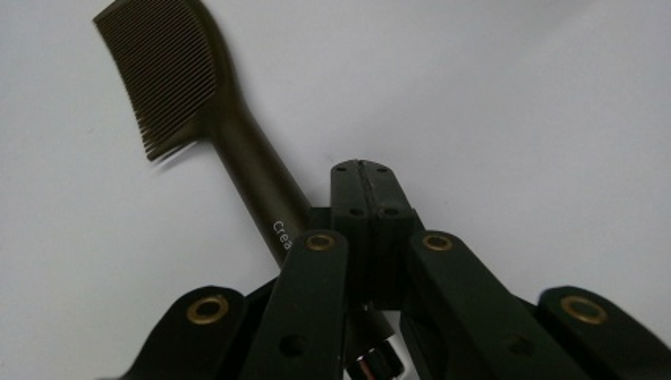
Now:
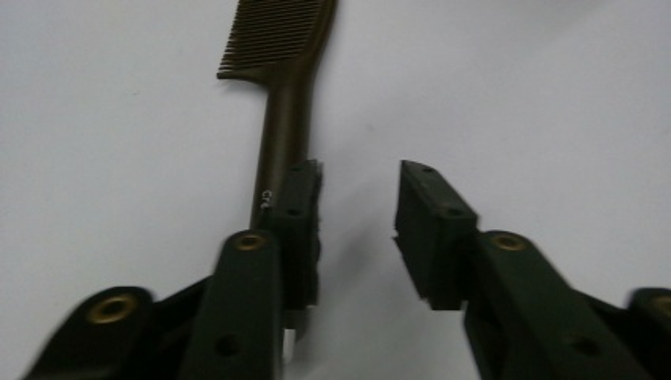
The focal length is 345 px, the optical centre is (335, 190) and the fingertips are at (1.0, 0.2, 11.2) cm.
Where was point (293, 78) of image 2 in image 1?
[227, 109]
